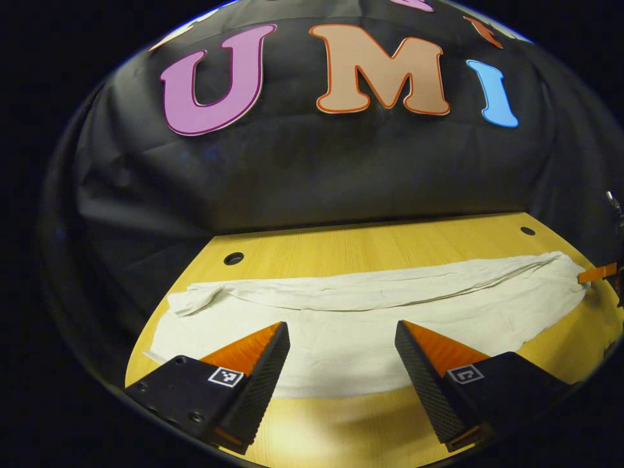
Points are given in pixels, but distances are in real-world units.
Question: Between the spot at (187,127) and the spot at (179,212), what's the distance? Tell me briefly.
Answer: 28.7 centimetres

Question: Between the spot at (327,257) and the spot at (473,136), what's the distance? Tell me briefly.
Answer: 48.9 centimetres

Question: Between the spot at (328,285) and the spot at (310,324), what's the distance? Tell me briefly.
Answer: 9.3 centimetres

Question: Check which of the spot at (328,285) and the spot at (310,324) is farther from the camera. Answer in a sentence.
Answer: The spot at (328,285) is more distant.

Question: Please tell me the depth of the spot at (179,212) as seen from the camera. Answer in a sentence.
Answer: The camera is 53.8 centimetres from the spot at (179,212).

